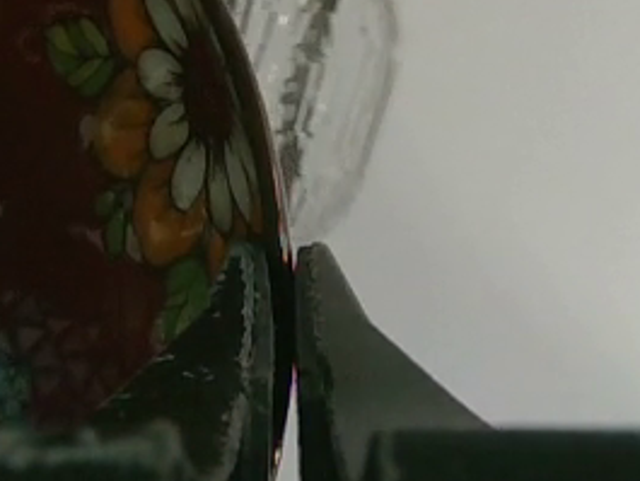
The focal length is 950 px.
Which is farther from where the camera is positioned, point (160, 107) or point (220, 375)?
point (160, 107)

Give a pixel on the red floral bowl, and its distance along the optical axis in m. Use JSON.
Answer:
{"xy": [71, 170], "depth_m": 0.190}

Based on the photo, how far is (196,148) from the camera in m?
0.17

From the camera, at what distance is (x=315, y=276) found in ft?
0.40

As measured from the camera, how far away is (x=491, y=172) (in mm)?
572

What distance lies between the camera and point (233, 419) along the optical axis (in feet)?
0.26

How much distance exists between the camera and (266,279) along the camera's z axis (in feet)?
0.40

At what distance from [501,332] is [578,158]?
0.410 feet

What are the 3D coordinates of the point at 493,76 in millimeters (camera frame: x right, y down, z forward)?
(102, -97, 550)

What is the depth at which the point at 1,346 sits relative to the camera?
0.20 meters

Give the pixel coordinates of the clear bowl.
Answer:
[332, 37]

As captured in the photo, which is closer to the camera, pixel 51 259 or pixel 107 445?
pixel 107 445

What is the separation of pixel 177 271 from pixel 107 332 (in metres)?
0.02

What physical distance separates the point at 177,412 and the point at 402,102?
507mm

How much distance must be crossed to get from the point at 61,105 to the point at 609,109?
0.41 metres

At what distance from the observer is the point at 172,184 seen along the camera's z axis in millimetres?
174

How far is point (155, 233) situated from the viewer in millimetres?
180

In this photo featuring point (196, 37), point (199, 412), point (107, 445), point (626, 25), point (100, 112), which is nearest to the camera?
point (107, 445)

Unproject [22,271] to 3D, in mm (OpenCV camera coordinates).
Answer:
(-63, 6, 202)
